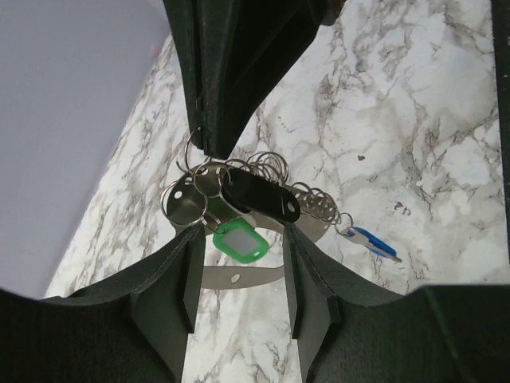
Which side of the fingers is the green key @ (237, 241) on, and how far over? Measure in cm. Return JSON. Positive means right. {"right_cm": -0.4}
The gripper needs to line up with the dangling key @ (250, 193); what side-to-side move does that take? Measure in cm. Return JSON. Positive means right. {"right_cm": 0.3}
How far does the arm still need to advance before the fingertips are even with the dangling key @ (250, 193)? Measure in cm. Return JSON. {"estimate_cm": 2.3}
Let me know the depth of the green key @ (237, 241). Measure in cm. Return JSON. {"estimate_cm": 17.5}
